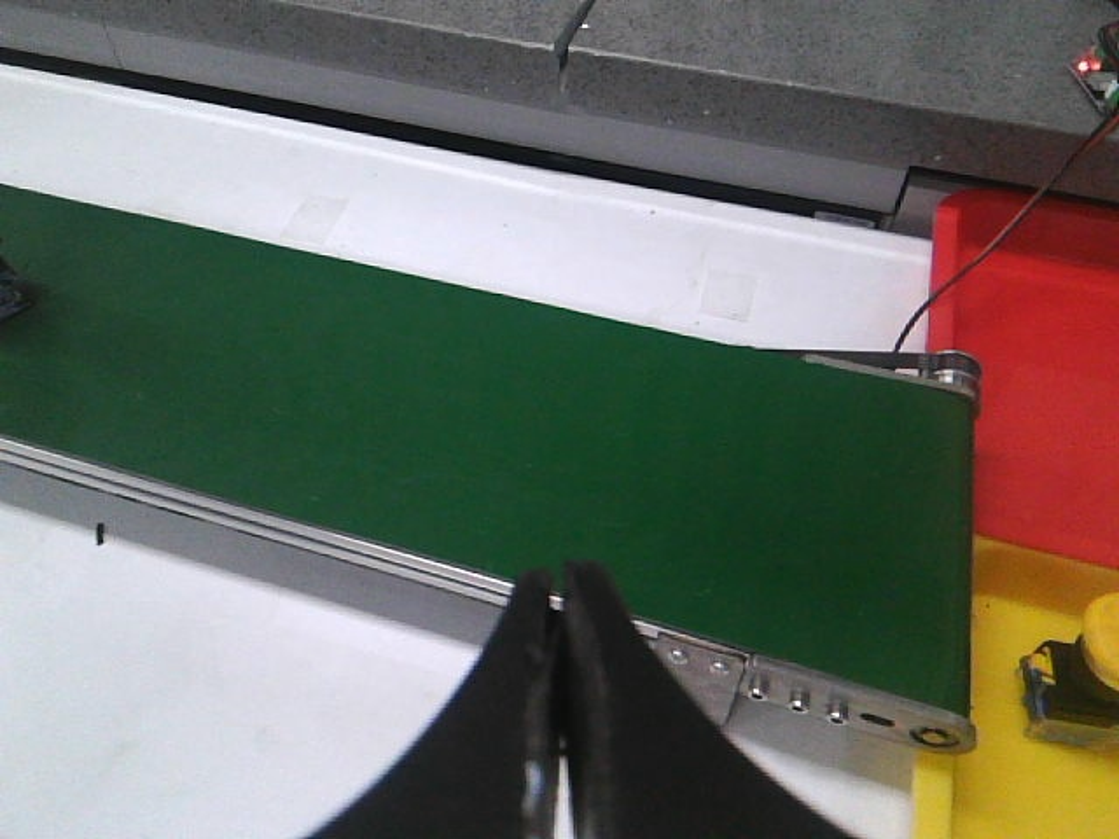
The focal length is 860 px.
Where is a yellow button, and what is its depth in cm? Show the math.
Location: (1102, 616)
Edge pixels: (1100, 598), (1100, 679)
Apparent size = 679 - 598 = 81 px
Real size: about 2.9 cm
Depth = focal length * real size / apparent size = 860 * 2.9 / 81 = 30.8 cm
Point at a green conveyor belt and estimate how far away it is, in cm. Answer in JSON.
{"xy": [775, 506], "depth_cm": 35.2}
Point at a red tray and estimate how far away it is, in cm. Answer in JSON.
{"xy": [1035, 313], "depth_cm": 51.4}
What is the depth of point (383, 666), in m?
0.382
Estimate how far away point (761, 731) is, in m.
0.364
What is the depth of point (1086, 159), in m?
0.478
